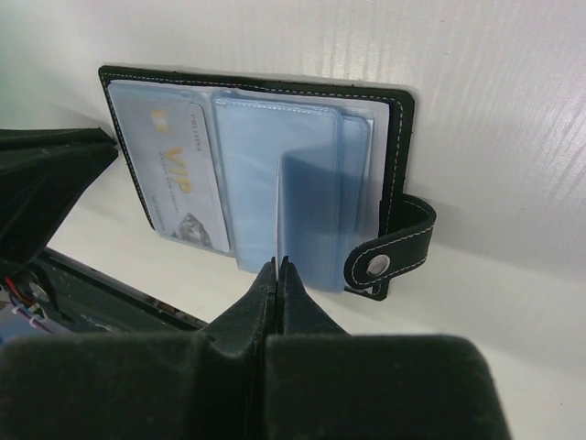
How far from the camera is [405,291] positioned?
0.575 feet

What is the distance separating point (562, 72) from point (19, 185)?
0.226 m

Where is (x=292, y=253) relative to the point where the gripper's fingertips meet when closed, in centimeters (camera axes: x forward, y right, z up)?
(2.0, 0.5, 0.5)

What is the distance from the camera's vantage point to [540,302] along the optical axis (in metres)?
0.146

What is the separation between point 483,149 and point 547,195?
2.7cm

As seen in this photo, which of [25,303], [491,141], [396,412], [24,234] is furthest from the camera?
[25,303]

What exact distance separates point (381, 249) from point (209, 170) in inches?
3.70

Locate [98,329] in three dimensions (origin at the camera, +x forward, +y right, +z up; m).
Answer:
(0.405, -0.224, -0.122)

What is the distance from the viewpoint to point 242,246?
190 mm

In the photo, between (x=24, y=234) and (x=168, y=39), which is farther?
(x=24, y=234)

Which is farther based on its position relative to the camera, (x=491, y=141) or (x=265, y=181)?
(x=265, y=181)

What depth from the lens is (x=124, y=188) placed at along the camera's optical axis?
234 millimetres

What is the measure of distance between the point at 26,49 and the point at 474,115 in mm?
238

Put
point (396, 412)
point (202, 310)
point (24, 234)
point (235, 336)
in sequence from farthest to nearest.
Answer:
point (202, 310) → point (24, 234) → point (235, 336) → point (396, 412)

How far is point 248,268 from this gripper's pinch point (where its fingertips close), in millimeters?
51

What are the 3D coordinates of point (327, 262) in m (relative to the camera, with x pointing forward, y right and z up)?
(0.168, 0.015, -0.019)

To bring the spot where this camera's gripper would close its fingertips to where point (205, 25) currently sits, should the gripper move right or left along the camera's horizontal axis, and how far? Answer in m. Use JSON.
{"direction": "left", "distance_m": 0.031}

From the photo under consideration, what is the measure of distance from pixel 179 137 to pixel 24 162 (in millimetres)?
74

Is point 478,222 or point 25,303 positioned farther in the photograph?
point 25,303

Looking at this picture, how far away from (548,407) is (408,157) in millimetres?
146

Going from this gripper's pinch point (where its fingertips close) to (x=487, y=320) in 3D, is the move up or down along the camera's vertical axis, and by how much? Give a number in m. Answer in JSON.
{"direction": "down", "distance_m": 0.025}

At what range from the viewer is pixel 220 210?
18.9 centimetres

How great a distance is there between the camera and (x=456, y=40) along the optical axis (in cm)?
11.1

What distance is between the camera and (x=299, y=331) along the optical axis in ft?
0.257

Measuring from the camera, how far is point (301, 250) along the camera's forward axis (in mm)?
167

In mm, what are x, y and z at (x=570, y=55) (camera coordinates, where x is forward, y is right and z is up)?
(100, 78, 47)

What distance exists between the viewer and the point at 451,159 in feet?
0.429
